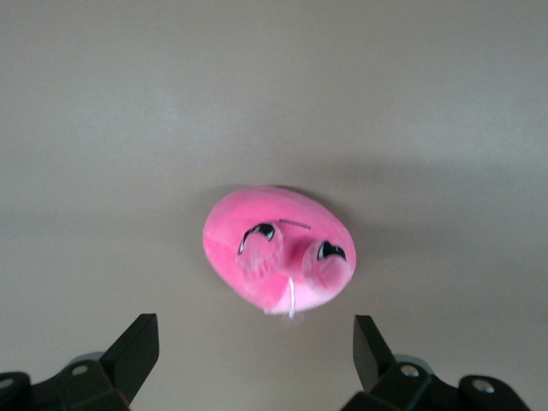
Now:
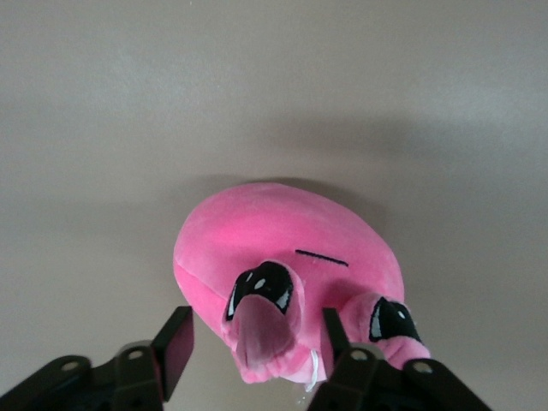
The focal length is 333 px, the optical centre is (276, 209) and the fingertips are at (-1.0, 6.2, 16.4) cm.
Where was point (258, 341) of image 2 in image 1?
[255, 251]
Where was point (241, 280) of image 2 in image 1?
[246, 232]
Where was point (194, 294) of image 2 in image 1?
[217, 254]
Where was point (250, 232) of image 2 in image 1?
[252, 211]
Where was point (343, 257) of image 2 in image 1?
[308, 224]
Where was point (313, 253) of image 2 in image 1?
[289, 221]
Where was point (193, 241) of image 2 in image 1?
[217, 220]
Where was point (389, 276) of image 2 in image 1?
[336, 236]
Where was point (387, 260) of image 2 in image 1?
[337, 228]
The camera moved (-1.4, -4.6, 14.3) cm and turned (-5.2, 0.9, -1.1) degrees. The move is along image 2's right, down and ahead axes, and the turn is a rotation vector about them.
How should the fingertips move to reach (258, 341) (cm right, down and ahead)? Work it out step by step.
Match in image 1: (255, 251)
Lens distortion: small
Corrected for the turn = (255, 251) rotated by (5.2, -0.9, 1.1) degrees = (249, 220)
Disparity in y = 220 - 341 = -121 px
Pixels from centre = 220 - 209 = 11 px
Depth = (focal length · move down - pixels from centre · move ahead) / disparity = (333 · (-4.6) - 11 · 14.3) / (-121) = (-1531.8 - 157.3) / (-121) = -1689.1 / (-121) = 14.0 cm
Right of the camera = (x - centre x) · depth / focal length = (258 - 276) · 14.0 / 333 = -0.8 cm
Down from the camera = (y - centre y) · depth / focal length = (341 - 209) · 14.0 / 333 = 5.5 cm
Offset = (right, down, depth) - fingertips = (-0.8, 5.5, 14.0) - (-1.0, 6.2, 16.4) = (0.2, -0.7, -2.4) cm
Between the fingers? yes
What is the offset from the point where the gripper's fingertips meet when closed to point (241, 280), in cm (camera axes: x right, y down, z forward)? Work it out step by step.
Match in image 1: (246, 232)
Lens distortion: small
Corrected for the turn = (246, 232) rotated by (5.2, -0.9, 1.1) degrees = (241, 201)
Disparity in y = 201 - 280 = -79 px
Pixels from centre = 201 - 209 = -8 px
Depth = (focal length · move down - pixels from centre · move ahead) / disparity = (333 · (-4.6) - (-8) · 14.3) / (-79) = (-1531.8 - (-114.4)) / (-79) = -1417.4 / (-79) = 17.9 cm
Right of the camera = (x - centre x) · depth / focal length = (241 - 276) · 17.9 / 333 = -1.9 cm
Down from the camera = (y - centre y) · depth / focal length = (280 - 209) · 17.9 / 333 = 3.8 cm
Offset = (right, down, depth) - fingertips = (-1.9, 3.8, 17.9) - (-1.0, 6.2, 16.4) = (-0.9, -2.4, 1.5) cm
Between the fingers? no
